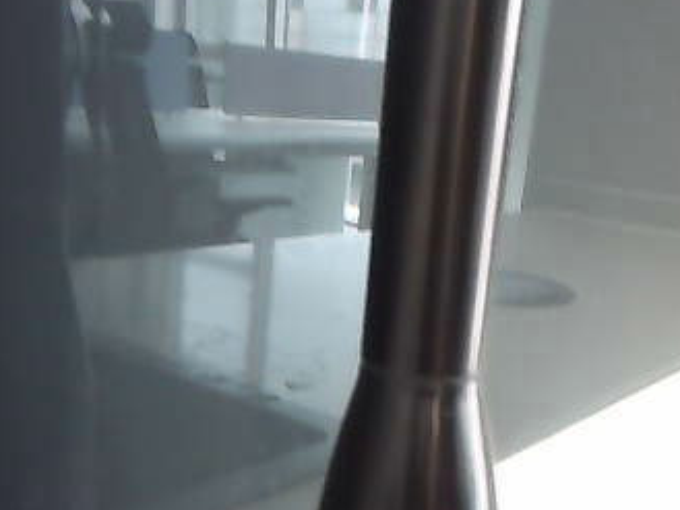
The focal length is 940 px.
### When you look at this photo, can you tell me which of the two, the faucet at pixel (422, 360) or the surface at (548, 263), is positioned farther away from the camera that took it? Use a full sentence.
Looking at the faucet at pixel (422, 360) and the surface at (548, 263), the one further back is the surface at (548, 263).

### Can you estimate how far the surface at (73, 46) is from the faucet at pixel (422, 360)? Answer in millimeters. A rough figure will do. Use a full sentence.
The distance from the faucet at pixel (422, 360) to the surface at (73, 46) is 106 millimeters.

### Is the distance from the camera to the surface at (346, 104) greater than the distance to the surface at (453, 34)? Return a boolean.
True

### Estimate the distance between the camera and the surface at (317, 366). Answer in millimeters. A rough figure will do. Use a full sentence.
The picture puts the surface at (317, 366) at a depth of 298 millimeters.

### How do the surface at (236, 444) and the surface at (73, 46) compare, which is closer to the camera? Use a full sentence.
Of the surface at (236, 444) and the surface at (73, 46), the lower depth value goes to the surface at (73, 46).

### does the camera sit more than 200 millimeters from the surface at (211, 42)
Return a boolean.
True

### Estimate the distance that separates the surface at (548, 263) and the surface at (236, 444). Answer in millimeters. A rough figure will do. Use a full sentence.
The surface at (548, 263) and the surface at (236, 444) are 193 millimeters apart.

